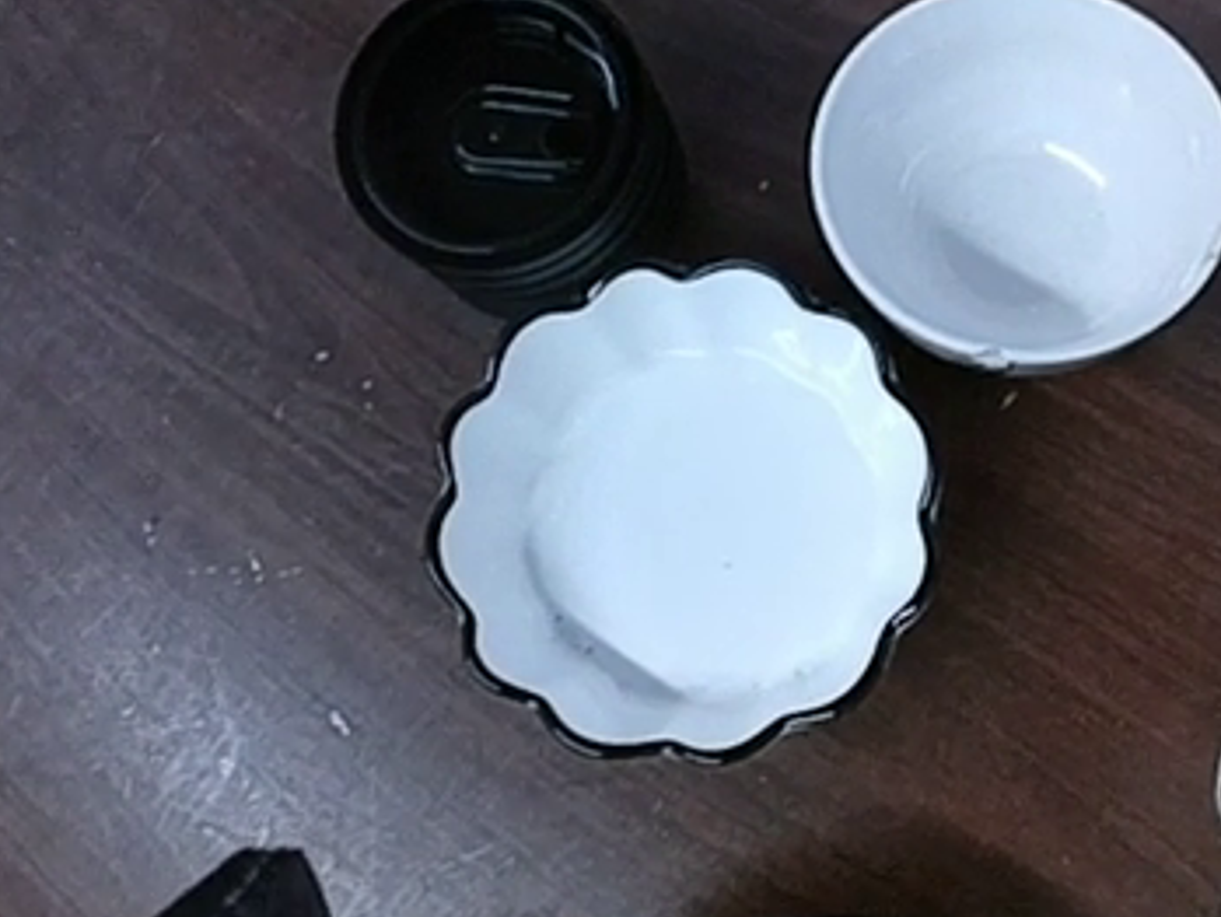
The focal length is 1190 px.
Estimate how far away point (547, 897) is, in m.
0.318
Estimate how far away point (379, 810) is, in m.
0.333
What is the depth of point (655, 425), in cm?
35.5
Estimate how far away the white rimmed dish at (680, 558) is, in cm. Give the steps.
Actual span ≈ 13.4 cm
Edge pixels: (467, 622), (902, 405)
Apparent span = √((902 - 467)² + (622 - 405)²) = 486 px
Depth = focal length · actual span / apparent span = 1190 · 13.4 / 486 = 32.8 cm
